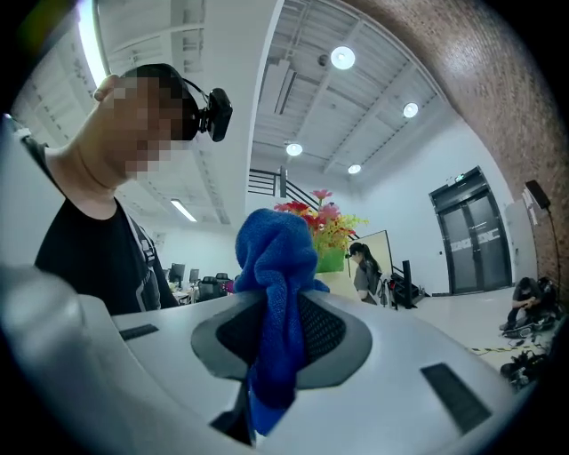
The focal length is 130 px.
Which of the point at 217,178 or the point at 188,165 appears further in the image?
the point at 217,178

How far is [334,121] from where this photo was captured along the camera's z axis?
12.703 feet

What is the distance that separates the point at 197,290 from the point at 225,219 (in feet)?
7.338

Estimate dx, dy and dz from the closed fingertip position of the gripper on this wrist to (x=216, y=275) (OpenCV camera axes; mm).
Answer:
(-1834, 1334, 3163)

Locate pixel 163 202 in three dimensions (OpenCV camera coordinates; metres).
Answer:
(-3.340, -0.615, 2.924)

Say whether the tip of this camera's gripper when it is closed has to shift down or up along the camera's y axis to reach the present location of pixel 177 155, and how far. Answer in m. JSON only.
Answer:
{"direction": "up", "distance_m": 1.144}

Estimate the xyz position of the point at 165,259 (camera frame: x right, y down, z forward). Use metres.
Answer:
(-3.568, 1.037, 3.191)

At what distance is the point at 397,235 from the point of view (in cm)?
403.1

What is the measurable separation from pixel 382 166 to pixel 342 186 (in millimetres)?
2043

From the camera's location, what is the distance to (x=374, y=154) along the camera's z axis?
4.967 meters

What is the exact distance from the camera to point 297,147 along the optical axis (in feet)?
13.364

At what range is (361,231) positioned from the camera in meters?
5.374

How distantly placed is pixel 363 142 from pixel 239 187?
5.399 meters

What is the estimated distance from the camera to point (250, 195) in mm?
3174

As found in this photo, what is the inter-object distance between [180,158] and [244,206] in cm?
142.1

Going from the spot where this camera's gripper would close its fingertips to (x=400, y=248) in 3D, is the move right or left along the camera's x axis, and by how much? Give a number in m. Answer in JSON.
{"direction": "right", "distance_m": 4.097}

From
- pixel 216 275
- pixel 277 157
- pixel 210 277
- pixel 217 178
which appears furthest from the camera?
pixel 277 157

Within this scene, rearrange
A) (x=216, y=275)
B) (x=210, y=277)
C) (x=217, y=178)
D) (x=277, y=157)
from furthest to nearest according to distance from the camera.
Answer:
(x=277, y=157) > (x=216, y=275) > (x=210, y=277) > (x=217, y=178)

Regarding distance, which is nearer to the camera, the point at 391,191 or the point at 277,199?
the point at 277,199

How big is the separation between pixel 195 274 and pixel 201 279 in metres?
0.558

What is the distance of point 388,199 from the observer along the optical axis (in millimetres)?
4491

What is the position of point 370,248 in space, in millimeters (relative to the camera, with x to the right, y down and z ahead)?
(1438, 402, 2026)

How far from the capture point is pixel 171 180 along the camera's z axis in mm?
2255

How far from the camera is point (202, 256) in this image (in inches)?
143.92

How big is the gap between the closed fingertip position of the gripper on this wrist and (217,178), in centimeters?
271.1

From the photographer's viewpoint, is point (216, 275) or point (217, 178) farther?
point (216, 275)

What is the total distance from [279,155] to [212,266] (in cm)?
501.4
